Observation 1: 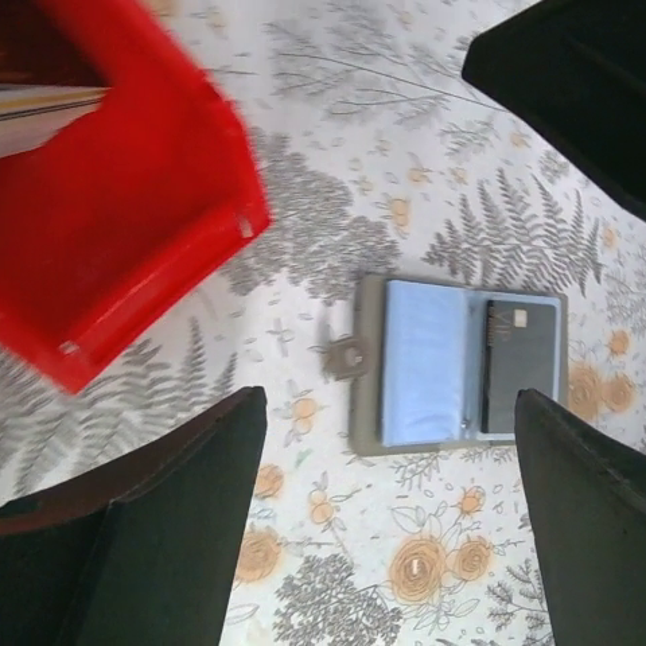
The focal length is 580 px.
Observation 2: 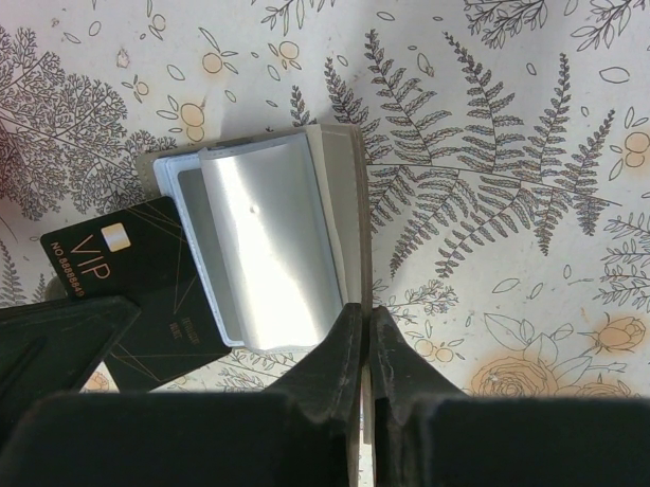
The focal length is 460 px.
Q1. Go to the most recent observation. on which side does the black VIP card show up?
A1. left

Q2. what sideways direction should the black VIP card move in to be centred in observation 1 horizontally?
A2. left

